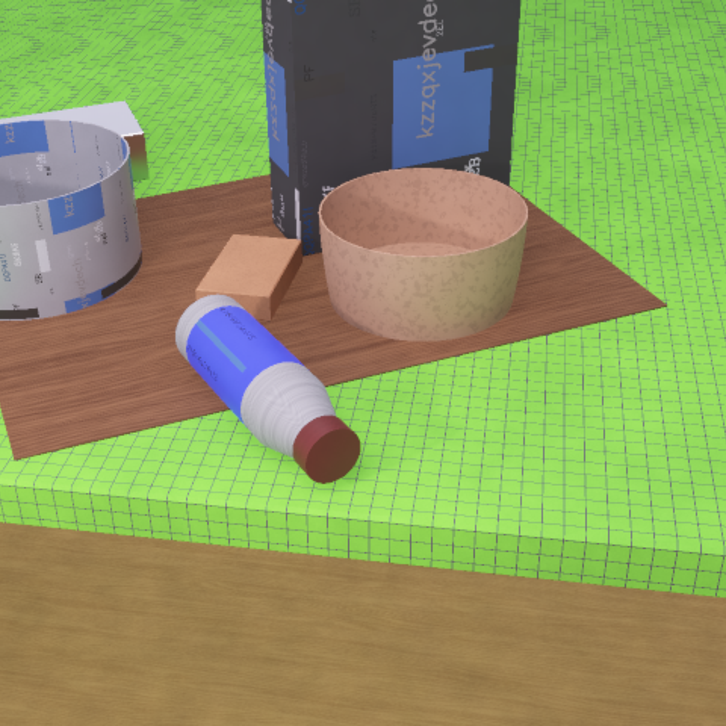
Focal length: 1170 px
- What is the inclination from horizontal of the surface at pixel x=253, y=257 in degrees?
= 0
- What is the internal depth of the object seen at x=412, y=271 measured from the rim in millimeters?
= 50
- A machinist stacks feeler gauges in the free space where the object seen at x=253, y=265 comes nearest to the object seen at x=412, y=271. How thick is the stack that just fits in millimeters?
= 23
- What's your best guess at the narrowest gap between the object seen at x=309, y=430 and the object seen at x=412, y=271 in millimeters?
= 62
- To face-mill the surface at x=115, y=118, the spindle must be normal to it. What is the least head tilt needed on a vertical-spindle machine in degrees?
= 0
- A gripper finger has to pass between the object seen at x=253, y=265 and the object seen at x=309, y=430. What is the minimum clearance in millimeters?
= 34
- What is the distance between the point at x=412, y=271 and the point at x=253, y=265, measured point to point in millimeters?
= 120
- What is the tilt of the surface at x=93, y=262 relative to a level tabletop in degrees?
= 90
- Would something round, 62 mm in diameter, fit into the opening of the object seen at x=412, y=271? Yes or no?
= yes
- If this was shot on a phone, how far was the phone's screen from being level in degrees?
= 57
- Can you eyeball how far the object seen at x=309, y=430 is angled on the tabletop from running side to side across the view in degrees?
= 59
